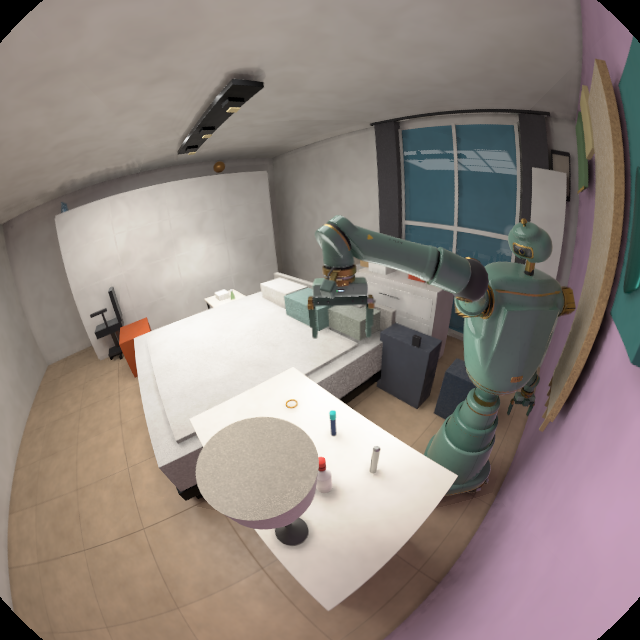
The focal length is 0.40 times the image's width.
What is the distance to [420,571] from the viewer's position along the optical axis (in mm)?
805

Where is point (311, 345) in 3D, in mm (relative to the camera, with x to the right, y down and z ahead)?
(-66, 199, 1981)

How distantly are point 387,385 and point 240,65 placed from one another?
2.720 m

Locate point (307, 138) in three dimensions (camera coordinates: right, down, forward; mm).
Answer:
(-192, -2781, 3224)

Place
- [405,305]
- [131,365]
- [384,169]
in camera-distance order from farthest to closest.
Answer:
1. [384,169]
2. [131,365]
3. [405,305]

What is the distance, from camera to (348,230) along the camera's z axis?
0.445m

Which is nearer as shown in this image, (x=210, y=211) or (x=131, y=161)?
(x=131, y=161)

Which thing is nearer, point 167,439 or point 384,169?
point 167,439

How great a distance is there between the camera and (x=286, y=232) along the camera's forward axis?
5.003 m

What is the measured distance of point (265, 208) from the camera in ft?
13.048

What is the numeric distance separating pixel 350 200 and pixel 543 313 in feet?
10.981

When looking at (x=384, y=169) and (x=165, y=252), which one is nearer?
(x=384, y=169)

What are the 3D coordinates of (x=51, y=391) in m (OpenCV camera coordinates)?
(-3.850, 1.025, 2.083)

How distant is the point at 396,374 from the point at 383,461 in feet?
4.219

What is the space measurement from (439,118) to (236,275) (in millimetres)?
3722

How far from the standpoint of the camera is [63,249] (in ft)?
6.780

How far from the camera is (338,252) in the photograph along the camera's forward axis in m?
0.458

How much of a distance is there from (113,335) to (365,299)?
151.64 inches

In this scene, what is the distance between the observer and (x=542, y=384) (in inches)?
61.29

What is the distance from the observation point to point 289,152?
13.252ft

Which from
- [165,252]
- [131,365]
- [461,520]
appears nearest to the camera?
[461,520]

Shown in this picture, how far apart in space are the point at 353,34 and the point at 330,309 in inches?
80.28

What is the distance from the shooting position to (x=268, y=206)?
13.121ft
